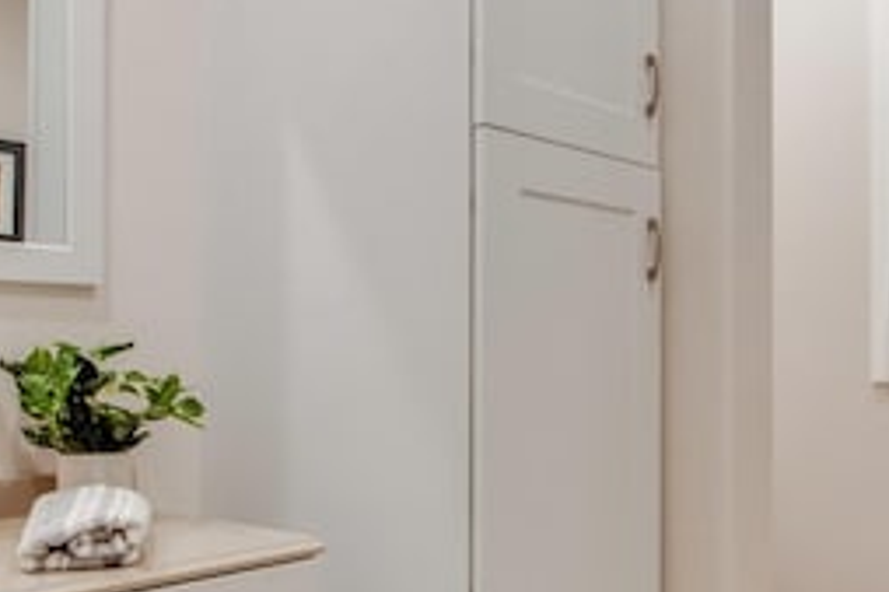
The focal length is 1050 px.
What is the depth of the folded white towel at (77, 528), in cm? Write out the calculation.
Edge pixels: (19, 532), (152, 527)
Real size ≈ 16.1 cm
Size in the image = √((152 - 19)² + (532 - 527)²) = 133 px
Distance from the camera = focal length · real size / size in the image = 1050 · 16.1 / 133 = 127.1 cm
